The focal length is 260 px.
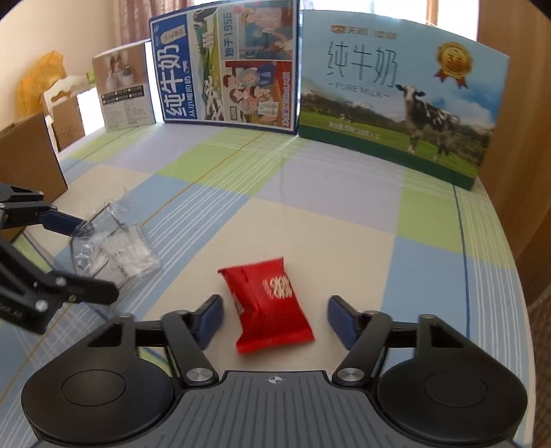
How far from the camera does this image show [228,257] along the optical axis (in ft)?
0.653

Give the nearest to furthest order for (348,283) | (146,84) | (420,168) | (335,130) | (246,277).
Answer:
(246,277) → (348,283) → (420,168) → (335,130) → (146,84)

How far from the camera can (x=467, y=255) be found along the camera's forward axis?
0.638 feet

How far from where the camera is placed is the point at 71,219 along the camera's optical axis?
0.570 ft

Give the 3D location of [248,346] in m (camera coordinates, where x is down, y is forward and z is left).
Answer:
(0.061, 0.134, 0.015)

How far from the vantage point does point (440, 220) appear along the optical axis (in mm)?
231

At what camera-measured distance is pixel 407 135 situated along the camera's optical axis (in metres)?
0.284

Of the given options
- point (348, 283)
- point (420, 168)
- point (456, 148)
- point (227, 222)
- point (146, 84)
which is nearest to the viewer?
point (348, 283)

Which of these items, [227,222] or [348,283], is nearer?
[348,283]

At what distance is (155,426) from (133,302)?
152mm

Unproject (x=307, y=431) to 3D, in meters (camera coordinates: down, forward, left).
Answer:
(0.038, 0.040, -0.006)

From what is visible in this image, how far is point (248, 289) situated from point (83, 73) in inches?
81.56

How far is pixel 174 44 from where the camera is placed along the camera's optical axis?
1.054 feet

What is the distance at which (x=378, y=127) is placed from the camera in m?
0.300

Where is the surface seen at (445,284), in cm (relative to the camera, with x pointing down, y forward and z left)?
(3.8, 17.4, -13.8)

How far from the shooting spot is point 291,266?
0.192m

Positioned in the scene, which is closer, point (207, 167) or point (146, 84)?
point (207, 167)

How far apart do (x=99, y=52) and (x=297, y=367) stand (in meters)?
2.225

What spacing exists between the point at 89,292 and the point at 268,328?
11.5cm

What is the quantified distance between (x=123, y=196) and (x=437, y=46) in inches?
16.27

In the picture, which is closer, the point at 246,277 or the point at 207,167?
the point at 246,277

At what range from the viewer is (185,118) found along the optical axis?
0.424 metres

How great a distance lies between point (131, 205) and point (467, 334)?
33.6 centimetres
